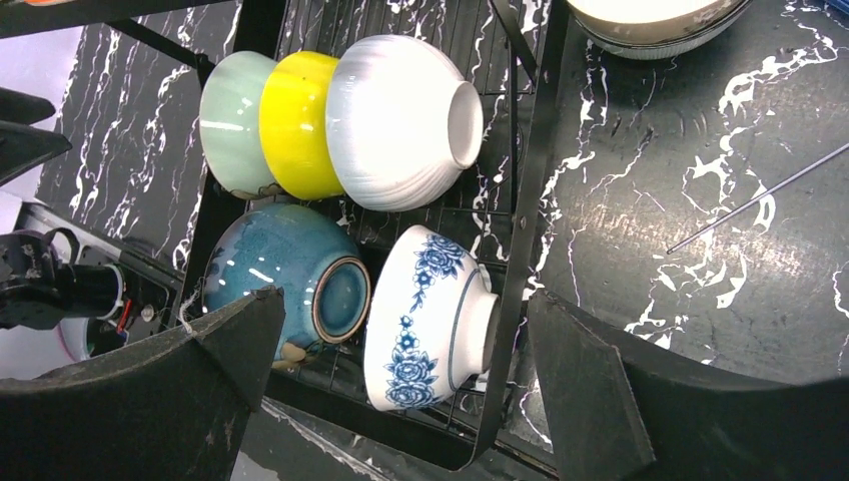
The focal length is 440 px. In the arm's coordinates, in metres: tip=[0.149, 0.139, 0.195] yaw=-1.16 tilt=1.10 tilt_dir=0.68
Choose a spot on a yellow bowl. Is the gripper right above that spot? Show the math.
Yellow bowl: pixel (292, 139)
Where the gripper would land: (505, 304)
Error right in the picture ≈ -0.127 m
Error up in the picture ≈ 0.111 m
Picture right, in the arm's axes = (cos(yaw), sin(yaw)) = (cos(-1.16), sin(-1.16)) = (0.399, -0.917)
Picture up, in the arm's axes = (-sin(yaw), cos(yaw)) = (0.917, 0.399)
Move = error right × picture right + error up × picture up = -0.127 × (0.399, -0.917) + 0.111 × (0.917, 0.399) = (0.051, 0.161) m
Target = tip + move = (0.149, 0.139) + (0.051, 0.161) = (0.200, 0.300) m
Length of the move = √(0.051² + 0.161²) = 0.169 m
Lined up (within 0.02 m)? 0.169 ≥ 0.02, so no
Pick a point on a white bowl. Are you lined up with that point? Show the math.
White bowl: pixel (432, 321)
Where the gripper would land: (505, 304)
Error right in the picture ≈ -0.027 m
Error up in the picture ≈ -0.009 m
Picture right, in the arm's axes = (cos(yaw), sin(yaw)) = (cos(-1.16), sin(-1.16)) = (0.399, -0.917)
Picture up, in the arm's axes = (-sin(yaw), cos(yaw)) = (0.917, 0.399)
Move = error right × picture right + error up × picture up = -0.027 × (0.399, -0.917) + (-0.009) × (0.917, 0.399) = (-0.019, 0.021) m
Target = tip + move = (0.149, 0.139) + (-0.019, 0.021) = (0.130, 0.160) m
Length of the move = √((-0.019)² + 0.021²) = 0.028 m
Lined up (within 0.02 m)? 0.028 ≥ 0.02, so no
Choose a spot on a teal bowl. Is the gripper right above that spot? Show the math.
Teal bowl: pixel (284, 248)
Where the gripper would land: (505, 304)
Error right in the picture ≈ -0.128 m
Error up in the picture ≈ 0.037 m
Picture right, in the arm's axes = (cos(yaw), sin(yaw)) = (cos(-1.16), sin(-1.16)) = (0.399, -0.917)
Picture up, in the arm's axes = (-sin(yaw), cos(yaw)) = (0.917, 0.399)
Move = error right × picture right + error up × picture up = -0.128 × (0.399, -0.917) + 0.037 × (0.917, 0.399) = (-0.017, 0.132) m
Target = tip + move = (0.149, 0.139) + (-0.017, 0.132) = (0.132, 0.271) m
Length of the move = √((-0.017)² + 0.132²) = 0.133 m
Lined up (within 0.02 m)? 0.133 ≥ 0.02, so no
